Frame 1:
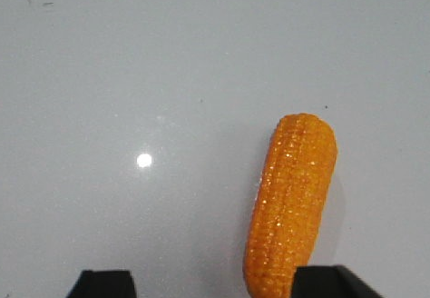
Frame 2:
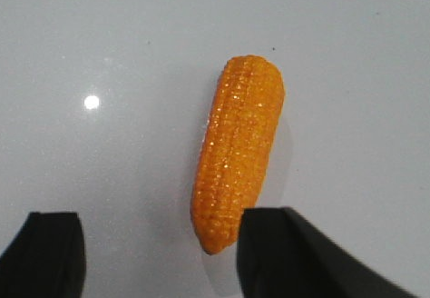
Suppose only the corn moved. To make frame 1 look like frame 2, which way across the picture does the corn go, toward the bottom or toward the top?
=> toward the top
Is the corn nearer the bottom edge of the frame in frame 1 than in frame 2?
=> yes
